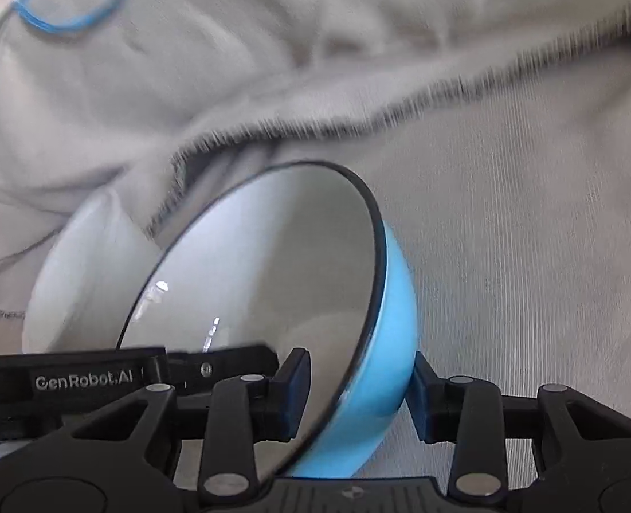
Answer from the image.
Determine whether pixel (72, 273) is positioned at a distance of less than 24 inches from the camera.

Yep

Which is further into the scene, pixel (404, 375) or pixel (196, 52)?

Pixel (196, 52)

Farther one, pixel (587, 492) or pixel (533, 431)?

Pixel (533, 431)

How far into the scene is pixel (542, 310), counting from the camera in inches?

~6.3 inches

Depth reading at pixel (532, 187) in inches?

~7.5 inches

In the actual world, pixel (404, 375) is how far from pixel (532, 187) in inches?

~5.4 inches

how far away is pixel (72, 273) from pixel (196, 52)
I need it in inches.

~8.9 inches

